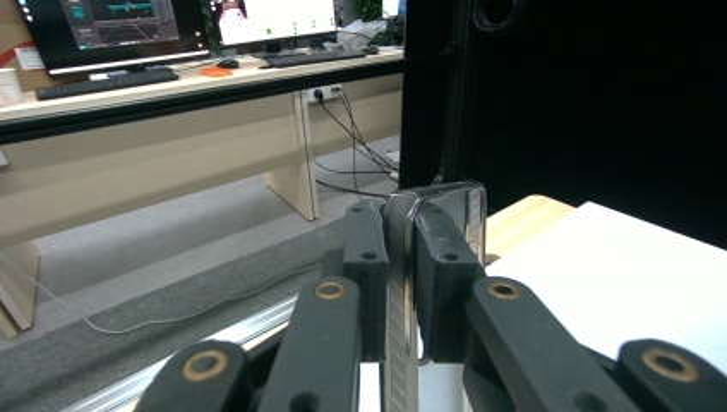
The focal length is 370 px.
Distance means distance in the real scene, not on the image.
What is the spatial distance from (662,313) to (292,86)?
3.117 feet

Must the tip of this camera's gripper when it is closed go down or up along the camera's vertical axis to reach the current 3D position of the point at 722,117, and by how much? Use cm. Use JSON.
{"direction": "up", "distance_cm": 21.2}

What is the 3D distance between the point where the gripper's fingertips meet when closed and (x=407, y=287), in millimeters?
23

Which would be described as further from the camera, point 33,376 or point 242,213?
point 242,213

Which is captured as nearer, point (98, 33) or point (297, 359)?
point (297, 359)

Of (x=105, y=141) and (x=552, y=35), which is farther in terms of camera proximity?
(x=105, y=141)

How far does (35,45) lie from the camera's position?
1.357 meters

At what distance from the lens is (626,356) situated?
54mm

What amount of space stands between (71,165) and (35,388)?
2.377 feet

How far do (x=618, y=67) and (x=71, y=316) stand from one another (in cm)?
203.5

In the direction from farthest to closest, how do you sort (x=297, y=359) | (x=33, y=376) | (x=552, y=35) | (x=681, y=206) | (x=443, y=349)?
(x=33, y=376) > (x=552, y=35) > (x=681, y=206) > (x=443, y=349) > (x=297, y=359)

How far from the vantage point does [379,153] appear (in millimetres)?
2104

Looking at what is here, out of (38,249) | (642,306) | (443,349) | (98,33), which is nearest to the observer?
(443,349)

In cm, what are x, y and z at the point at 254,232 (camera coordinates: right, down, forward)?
(-53.9, 13.0, 184.9)

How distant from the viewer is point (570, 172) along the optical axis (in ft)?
3.931

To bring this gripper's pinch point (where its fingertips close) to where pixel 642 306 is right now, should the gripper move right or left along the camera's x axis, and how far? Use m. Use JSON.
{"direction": "right", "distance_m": 0.321}

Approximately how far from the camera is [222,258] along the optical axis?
5.554 feet

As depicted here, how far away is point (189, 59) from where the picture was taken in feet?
5.432

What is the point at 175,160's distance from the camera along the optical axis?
143.3 cm

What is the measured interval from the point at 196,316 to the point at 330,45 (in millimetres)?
1409

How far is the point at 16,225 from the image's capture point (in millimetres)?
1245

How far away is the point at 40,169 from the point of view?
1212mm

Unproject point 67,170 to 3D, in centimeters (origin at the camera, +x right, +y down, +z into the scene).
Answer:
(-100.5, -12.1, 125.5)

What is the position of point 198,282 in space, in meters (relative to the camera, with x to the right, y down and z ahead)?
(-0.693, 0.319, 1.557)

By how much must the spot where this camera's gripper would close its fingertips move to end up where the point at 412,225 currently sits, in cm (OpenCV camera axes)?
(0.3, -0.2, -1.6)

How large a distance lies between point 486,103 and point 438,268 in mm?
1439
